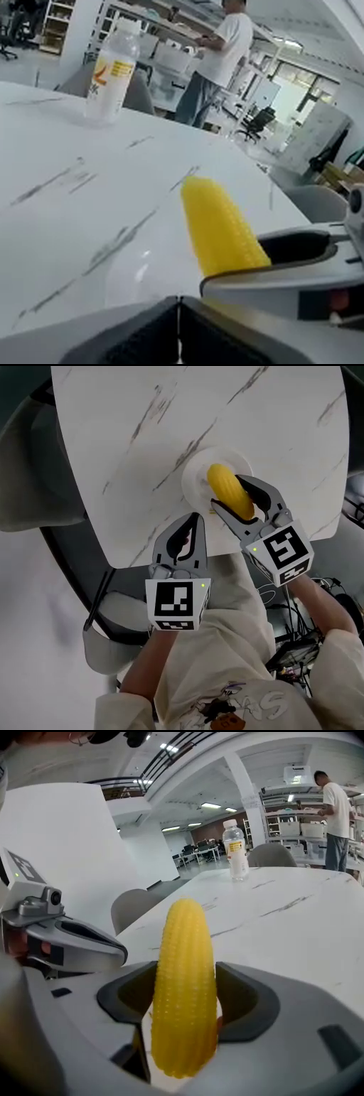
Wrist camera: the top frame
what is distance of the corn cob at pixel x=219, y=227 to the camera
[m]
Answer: 0.14 m.
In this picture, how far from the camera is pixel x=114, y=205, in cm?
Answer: 25 cm.
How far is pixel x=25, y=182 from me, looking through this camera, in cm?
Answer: 22 cm.
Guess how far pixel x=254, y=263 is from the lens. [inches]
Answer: 5 in.
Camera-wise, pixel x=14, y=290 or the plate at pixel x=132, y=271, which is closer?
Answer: Pixel x=14, y=290.
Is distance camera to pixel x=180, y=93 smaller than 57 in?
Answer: No.
